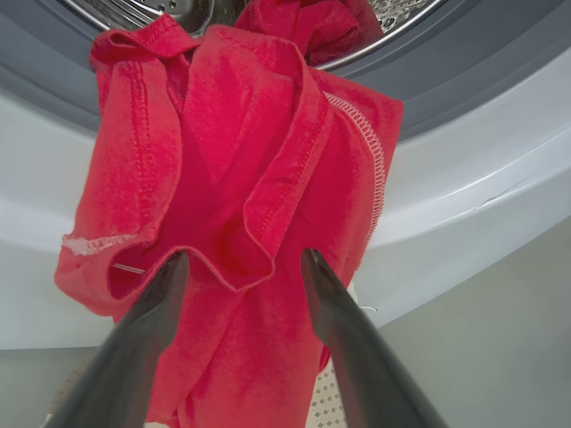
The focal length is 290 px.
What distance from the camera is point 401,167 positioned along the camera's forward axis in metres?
0.19

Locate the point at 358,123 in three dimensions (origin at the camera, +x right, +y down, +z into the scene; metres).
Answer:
(0.034, -0.043, 0.145)

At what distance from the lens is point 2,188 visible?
14.9 cm

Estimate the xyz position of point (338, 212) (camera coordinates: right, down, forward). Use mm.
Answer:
(26, 0, 145)

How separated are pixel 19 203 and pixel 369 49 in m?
0.25

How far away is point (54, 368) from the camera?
0.29 meters

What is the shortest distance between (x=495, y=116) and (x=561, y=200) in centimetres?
8.9

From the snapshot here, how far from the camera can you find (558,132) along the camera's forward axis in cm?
17.3

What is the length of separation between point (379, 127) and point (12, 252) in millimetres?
272

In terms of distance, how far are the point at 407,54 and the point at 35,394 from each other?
0.47 meters

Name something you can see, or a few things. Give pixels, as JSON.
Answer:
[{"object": "clothes", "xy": [230, 149]}, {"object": "steel drum", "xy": [141, 9]}, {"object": "grey gasket", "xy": [22, 78]}]

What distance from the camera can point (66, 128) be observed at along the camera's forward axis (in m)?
0.14

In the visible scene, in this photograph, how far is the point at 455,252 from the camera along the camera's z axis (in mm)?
231

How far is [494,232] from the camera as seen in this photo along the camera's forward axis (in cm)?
22.2

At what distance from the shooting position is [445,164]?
0.19 metres

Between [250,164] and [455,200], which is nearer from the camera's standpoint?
[250,164]

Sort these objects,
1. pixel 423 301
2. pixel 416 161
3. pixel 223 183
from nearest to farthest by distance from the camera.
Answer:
pixel 223 183 → pixel 416 161 → pixel 423 301

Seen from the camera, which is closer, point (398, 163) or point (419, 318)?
point (398, 163)
